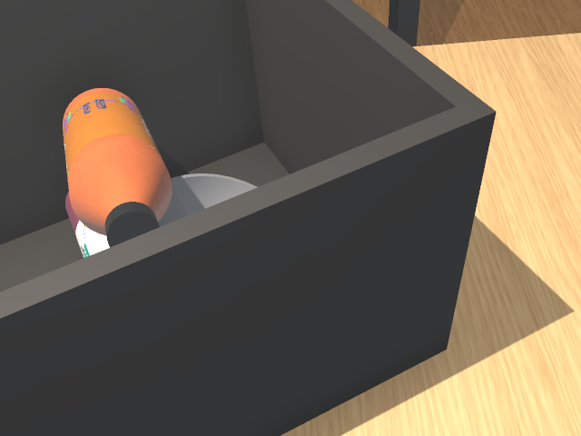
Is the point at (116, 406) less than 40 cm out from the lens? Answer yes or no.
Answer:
yes
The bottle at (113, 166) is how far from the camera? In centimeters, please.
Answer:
37.6 cm
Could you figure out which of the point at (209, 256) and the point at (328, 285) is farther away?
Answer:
the point at (328, 285)
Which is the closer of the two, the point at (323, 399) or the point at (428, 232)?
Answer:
the point at (428, 232)
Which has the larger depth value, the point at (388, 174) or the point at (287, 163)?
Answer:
the point at (287, 163)
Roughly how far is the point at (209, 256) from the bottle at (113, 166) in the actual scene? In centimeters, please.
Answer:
12.9 cm
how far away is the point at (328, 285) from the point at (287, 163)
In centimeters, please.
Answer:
27.8 cm
